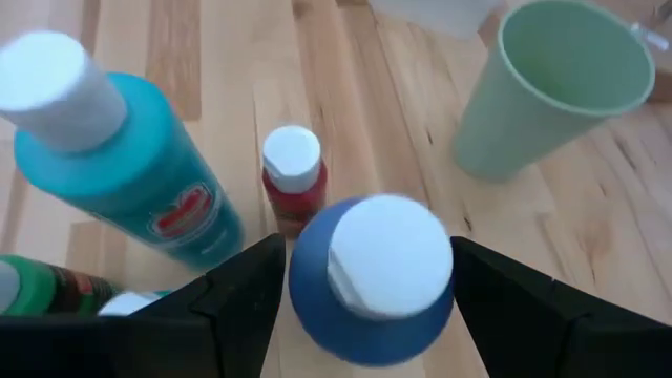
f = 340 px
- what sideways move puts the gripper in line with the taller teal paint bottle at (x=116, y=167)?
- 80 mm to the left.
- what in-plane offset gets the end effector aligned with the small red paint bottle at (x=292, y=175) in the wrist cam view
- 30 mm to the left, 8 mm up.
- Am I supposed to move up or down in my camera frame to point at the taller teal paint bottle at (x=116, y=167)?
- Up.
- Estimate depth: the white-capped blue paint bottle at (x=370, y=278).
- 73 mm.
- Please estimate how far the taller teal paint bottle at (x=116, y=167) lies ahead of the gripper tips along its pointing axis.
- 7 mm.
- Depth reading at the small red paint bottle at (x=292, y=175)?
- 152 mm.
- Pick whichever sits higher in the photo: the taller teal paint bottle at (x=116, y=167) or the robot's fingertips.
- The taller teal paint bottle at (x=116, y=167).
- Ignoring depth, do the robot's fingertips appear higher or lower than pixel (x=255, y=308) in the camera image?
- Higher.
